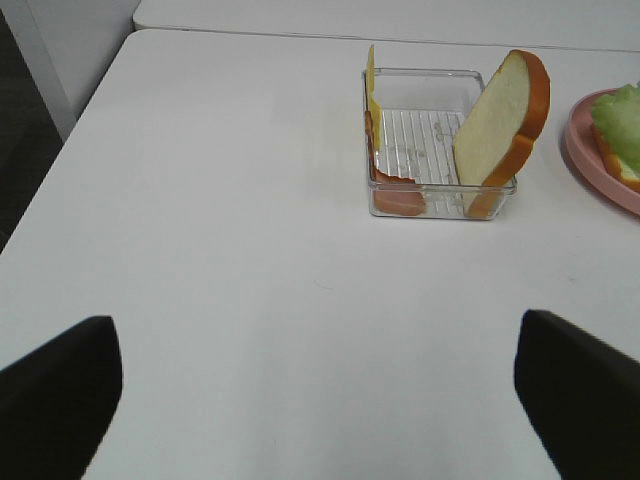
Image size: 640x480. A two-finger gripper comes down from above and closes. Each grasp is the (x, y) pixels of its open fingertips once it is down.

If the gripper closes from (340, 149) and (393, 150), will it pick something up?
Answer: Yes

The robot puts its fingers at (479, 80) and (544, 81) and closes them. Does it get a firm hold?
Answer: Yes

